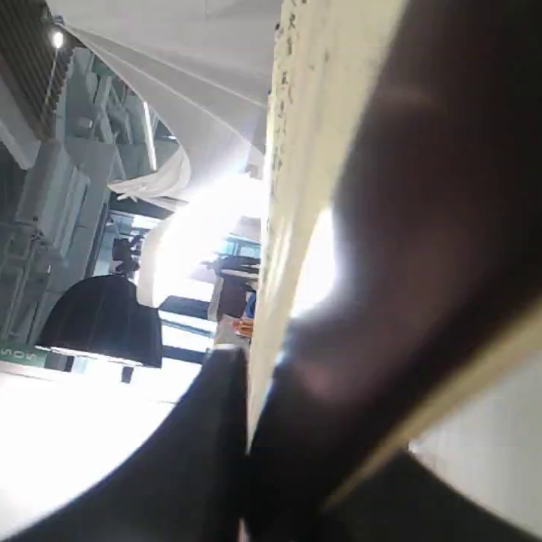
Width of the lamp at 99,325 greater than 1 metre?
No.
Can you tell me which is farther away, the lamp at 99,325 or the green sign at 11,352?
The green sign.
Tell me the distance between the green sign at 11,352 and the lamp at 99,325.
Around 1.29 metres.
